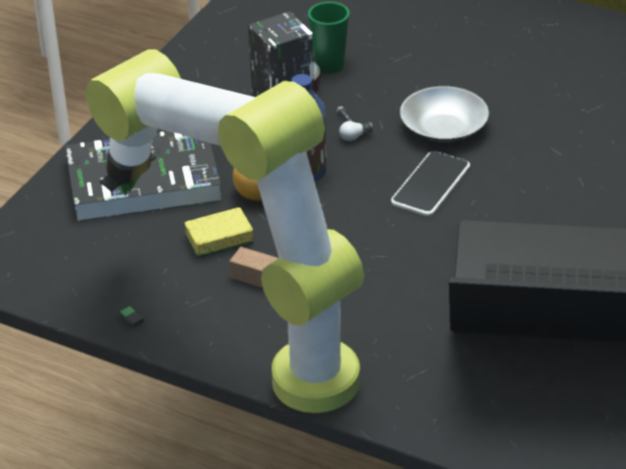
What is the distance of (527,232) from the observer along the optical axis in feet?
8.834

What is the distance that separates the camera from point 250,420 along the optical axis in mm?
3569

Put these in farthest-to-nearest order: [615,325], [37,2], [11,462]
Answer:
[37,2]
[11,462]
[615,325]

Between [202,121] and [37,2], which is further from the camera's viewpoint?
[37,2]

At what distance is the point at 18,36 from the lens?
15.210 ft

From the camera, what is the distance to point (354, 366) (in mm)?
2449

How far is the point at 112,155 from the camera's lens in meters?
2.520

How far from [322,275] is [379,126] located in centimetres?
66.3

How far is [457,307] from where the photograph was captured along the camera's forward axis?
243.4cm

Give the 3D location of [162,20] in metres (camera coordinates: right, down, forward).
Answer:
(-0.387, -0.554, 4.679)

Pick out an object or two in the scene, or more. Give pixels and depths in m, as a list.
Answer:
- bulb (354,130): 2.875 m
- phone (430,184): 2.792 m

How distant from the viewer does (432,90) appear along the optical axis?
2.946 meters

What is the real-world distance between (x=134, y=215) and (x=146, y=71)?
40.6 cm

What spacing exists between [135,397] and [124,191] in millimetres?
1104

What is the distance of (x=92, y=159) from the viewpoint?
111.01 inches

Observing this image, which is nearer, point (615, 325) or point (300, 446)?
point (615, 325)

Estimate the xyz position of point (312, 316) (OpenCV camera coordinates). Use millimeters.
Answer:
(-1, 104, 2315)

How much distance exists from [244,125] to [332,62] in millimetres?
837
